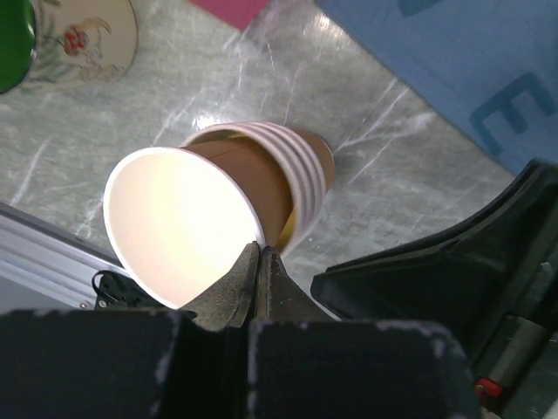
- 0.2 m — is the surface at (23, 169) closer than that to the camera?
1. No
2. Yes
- 1. No
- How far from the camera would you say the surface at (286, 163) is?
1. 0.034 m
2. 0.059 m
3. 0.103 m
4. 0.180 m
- 4. 0.180 m
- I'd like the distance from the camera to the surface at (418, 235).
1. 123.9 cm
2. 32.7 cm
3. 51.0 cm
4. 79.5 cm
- 2. 32.7 cm
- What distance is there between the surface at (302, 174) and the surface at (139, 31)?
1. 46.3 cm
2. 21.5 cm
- 2. 21.5 cm
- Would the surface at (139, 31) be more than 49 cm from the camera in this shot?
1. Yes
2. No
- 2. No
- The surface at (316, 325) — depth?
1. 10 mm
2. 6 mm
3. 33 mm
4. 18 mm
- 3. 33 mm
